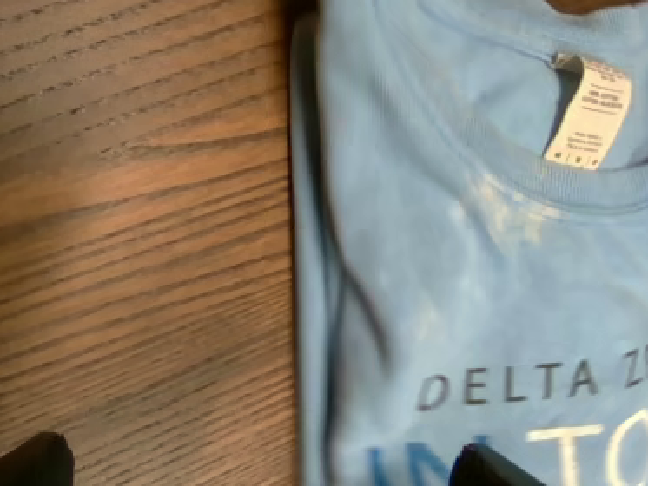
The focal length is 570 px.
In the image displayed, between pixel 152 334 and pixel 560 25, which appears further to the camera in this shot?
pixel 560 25

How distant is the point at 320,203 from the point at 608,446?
163 mm

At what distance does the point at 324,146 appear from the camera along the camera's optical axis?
0.589 ft

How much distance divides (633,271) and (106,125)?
8.29 inches

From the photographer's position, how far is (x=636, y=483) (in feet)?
0.836

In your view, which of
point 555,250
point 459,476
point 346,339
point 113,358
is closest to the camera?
point 459,476

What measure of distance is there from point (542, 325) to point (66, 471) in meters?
0.179

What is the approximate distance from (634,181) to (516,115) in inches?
2.38

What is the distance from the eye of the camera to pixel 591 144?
221 millimetres

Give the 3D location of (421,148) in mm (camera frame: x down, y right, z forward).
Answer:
(-30, 31, 187)

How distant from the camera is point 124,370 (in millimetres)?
172

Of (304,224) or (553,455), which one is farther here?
(553,455)

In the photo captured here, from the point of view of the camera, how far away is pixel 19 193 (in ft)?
0.499

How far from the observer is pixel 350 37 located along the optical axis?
0.173m

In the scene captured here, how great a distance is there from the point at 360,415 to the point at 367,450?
14 millimetres

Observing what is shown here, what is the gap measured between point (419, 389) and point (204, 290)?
8.2 cm

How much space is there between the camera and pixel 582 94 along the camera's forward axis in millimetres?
211

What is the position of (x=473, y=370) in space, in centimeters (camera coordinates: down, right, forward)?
(4.6, 5.3, 20.8)

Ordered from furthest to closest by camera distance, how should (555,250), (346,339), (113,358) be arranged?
(555,250) > (346,339) > (113,358)

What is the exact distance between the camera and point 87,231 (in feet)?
0.532

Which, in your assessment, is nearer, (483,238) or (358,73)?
(358,73)

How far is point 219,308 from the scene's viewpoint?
0.186 m

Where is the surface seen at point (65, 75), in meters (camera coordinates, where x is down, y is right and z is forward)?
(-0.048, -0.074, 0.155)
